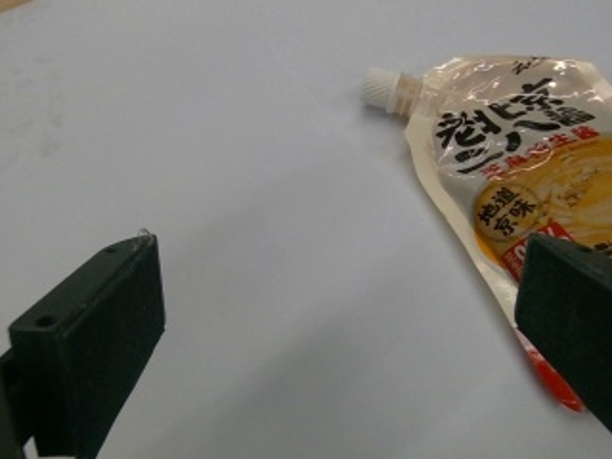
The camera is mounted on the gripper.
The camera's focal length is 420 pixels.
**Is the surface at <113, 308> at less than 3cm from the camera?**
no

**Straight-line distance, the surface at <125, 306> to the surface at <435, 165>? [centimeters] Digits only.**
14.8

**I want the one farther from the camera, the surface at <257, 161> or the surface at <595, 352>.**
surface at <257, 161>

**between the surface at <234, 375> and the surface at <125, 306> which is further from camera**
surface at <234, 375>

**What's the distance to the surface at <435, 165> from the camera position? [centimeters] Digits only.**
18.6

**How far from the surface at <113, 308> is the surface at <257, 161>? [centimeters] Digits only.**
13.7

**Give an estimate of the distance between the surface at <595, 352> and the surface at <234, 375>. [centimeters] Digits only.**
10.8

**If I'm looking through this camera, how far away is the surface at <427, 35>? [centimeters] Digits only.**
24.6

